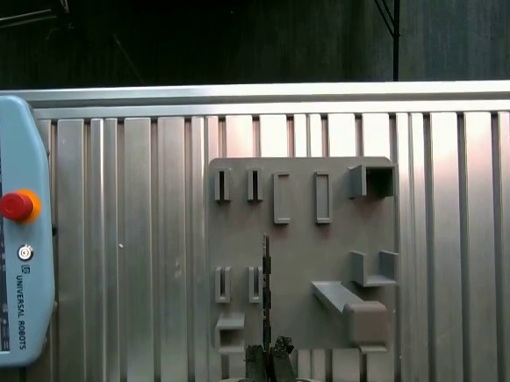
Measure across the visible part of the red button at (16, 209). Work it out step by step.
Physical span: about 2.9 cm
Endpoints: (16, 192), (16, 220)
Span in pixels = 220 - 192 = 28 px
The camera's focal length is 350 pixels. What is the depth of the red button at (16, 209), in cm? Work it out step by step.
Distance = focal length * physical span / span in pixels = 350 * 2.9 / 28 = 36.2 cm
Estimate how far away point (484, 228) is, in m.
0.396
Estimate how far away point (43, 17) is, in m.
1.067
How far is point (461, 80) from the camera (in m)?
1.236
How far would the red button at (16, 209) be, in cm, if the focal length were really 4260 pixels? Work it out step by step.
Distance = focal length * physical span / span in pixels = 4260 * 2.9 / 28 = 441.2 cm
